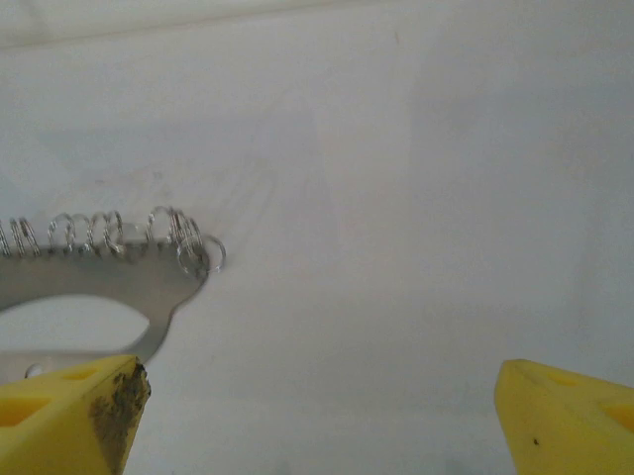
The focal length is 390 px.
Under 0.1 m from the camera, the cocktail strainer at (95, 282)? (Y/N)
N.
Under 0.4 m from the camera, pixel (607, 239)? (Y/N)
Y.
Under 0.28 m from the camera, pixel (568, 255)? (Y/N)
Y.
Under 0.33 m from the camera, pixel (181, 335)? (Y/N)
Y.
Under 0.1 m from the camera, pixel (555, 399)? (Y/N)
Y.
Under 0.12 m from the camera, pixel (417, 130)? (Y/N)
N.
